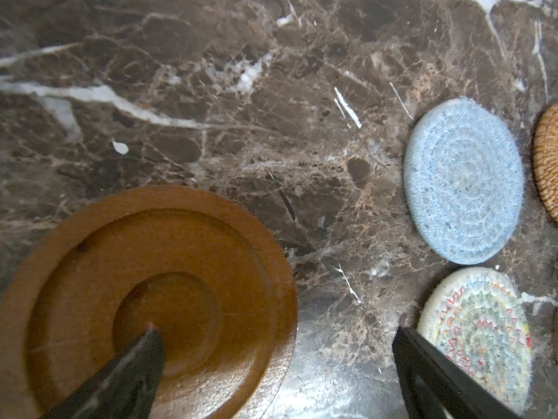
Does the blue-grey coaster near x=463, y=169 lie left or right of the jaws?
right
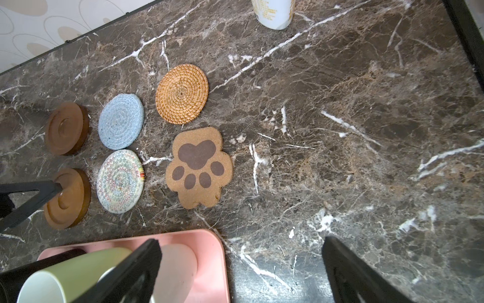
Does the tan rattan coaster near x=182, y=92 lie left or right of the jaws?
left
